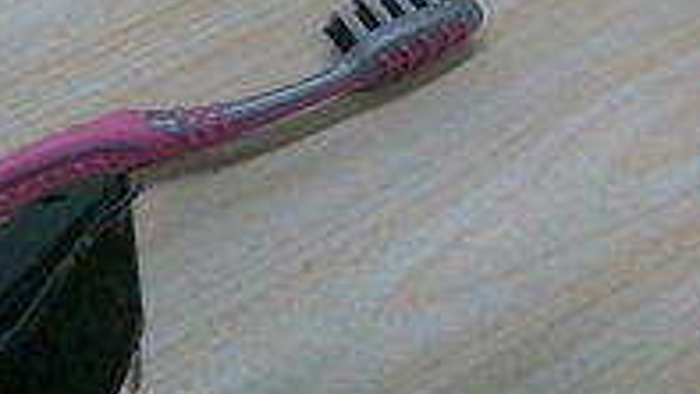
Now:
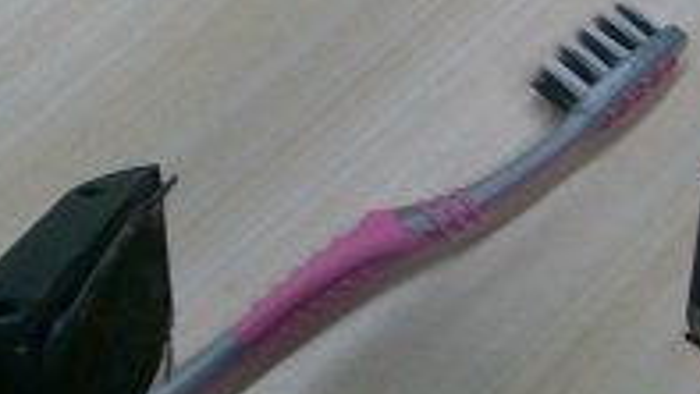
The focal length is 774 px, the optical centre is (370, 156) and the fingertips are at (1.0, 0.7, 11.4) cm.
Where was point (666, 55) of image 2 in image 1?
[454, 20]
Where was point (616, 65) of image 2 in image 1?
[400, 18]
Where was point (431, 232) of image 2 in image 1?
[177, 136]
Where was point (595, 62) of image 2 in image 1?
[382, 12]
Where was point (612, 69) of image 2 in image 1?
[396, 20]
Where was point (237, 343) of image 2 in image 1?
out of view
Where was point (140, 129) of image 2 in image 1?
out of view
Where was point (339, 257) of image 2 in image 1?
[73, 141]
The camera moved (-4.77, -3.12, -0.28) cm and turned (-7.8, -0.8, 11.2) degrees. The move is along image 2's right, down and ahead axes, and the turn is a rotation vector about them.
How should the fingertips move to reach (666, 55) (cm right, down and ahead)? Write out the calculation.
Match in image 1: (454, 20)
Lens distortion: small
Without the rotation = (454, 20) rotated by (7.8, 0.8, -11.2) degrees = (428, -107)
Shift in x = 428 - 666 = -238 px
Pixels from centre = 428 - 370 = 58 px
Depth = (focal length × move right - pixels from centre × move ahead) / shift = (774 × (-4.77) - 58 × (-0.28)) / (-238) = (-3691.98 - (-16.24)) / (-238) = -3675.74 / (-238) = 15.4 cm
Right of the camera = (x - centre x) × depth / focal length = (666 - 370) × 15.4 / 774 = 5.9 cm
Down from the camera = (y - centre y) × depth / focal length = (55 - 156) × 15.4 / 774 = -2.0 cm
From the fingertips = (right, down, depth) - fingertips = (5.9, -2.0, 15.4) - (1.0, 0.7, 11.4) = (4.9, -2.7, 4.0) cm
Is that point where the fingertips would close? no
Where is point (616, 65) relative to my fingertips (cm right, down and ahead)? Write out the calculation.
Match in image 1: (400, 18)
Lens distortion: small
Without the rotation = (400, 18) rotated by (7.8, 0.8, -11.2) degrees = (373, -98)
Shift in x = 373 - 616 = -243 px
Pixels from centre = 373 - 370 = 3 px
Depth = (focal length × move right - pixels from centre × move ahead) / shift = (774 × (-4.77) - 3 × (-0.28)) / (-243) = (-3691.98 - (-0.84)) / (-243) = -3691.14 / (-243) = 15.2 cm
Right of the camera = (x - centre x) × depth / focal length = (616 - 370) × 15.2 / 774 = 4.8 cm
Down from the camera = (y - centre y) × depth / focal length = (65 - 156) × 15.2 / 774 = -1.8 cm
From the fingertips = (right, down, depth) - fingertips = (4.8, -1.8, 15.2) - (1.0, 0.7, 11.4) = (3.8, -2.5, 3.8) cm
Is that point where the fingertips would close? no
